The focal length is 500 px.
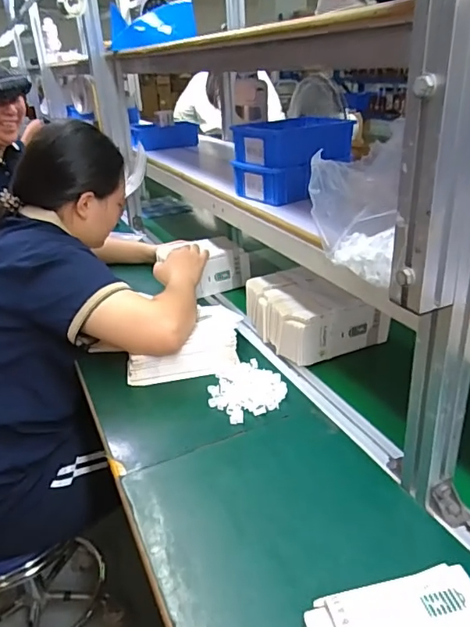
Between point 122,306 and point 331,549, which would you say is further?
point 122,306

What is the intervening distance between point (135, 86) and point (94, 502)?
6.199 ft

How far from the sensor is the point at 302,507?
55.4cm

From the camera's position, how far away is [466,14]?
0.34 metres

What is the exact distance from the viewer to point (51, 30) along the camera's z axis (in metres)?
2.16

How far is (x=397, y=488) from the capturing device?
0.58 m

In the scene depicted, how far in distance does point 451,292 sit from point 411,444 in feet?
0.65

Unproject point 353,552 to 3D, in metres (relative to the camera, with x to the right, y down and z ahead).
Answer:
(0.118, 0.239, 0.495)

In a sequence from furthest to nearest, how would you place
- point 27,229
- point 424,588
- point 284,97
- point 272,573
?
point 284,97 → point 27,229 → point 272,573 → point 424,588

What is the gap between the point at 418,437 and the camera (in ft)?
1.75

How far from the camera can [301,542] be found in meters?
0.51

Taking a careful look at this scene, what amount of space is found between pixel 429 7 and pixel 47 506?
903mm

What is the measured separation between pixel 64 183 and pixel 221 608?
2.468ft

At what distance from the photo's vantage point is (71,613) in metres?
1.11

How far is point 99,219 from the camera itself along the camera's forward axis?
3.114 ft

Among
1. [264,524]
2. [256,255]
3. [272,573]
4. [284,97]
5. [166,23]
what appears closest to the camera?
[272,573]

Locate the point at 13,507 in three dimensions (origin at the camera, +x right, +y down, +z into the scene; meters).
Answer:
(-0.373, 0.327, 0.835)

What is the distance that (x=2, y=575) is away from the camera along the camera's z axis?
0.97 meters

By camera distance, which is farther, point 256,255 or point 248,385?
point 256,255

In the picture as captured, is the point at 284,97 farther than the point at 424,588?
Yes

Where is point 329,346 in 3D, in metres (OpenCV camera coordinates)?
(0.153, 0.054, 0.807)

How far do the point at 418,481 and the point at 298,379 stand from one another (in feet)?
0.89

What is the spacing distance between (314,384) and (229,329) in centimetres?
18.1
